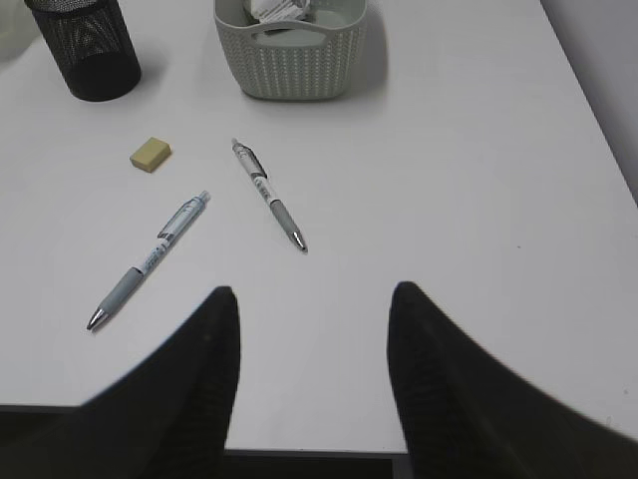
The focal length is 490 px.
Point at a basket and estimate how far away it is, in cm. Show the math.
Location: (293, 59)
Endpoints: (223, 50), (361, 50)
Size in pixels = 361 − 223 = 138 px
Real size ≈ 13.3 cm
Depth = focal length × real size / size in pixels = 490 × 13.3 / 138 = 47.2 cm
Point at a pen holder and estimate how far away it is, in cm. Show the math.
Location: (85, 34)
Endpoints: (54, 57), (123, 22)
Size in pixels = √((123 − 54)² + (57 − 22)²) = 77 px
Real size ≈ 7.6 cm
Depth = focal length × real size / size in pixels = 490 × 7.6 / 77 = 48.4 cm
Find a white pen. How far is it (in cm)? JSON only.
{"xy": [244, 154], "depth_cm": 46.0}
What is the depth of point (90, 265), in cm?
39.3
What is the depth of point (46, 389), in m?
0.335
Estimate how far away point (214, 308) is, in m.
0.103
